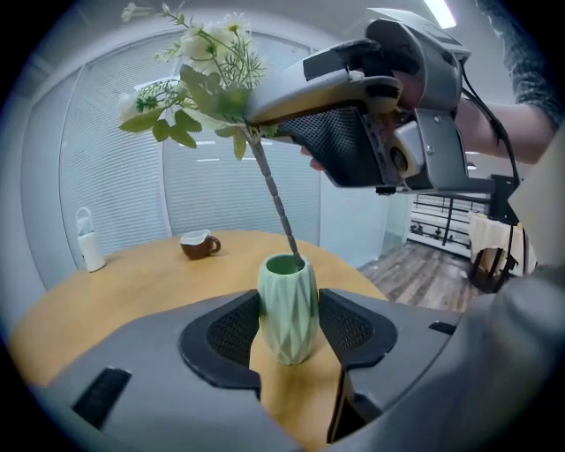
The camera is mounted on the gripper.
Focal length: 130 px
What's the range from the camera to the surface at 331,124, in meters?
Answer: 0.10m
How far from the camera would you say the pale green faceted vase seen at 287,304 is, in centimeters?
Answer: 7cm
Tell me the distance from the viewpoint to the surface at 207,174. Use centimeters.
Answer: 70cm
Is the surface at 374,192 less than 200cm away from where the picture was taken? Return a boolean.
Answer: True
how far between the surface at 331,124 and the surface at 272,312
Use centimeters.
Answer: 16cm
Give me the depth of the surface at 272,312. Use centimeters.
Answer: 8cm
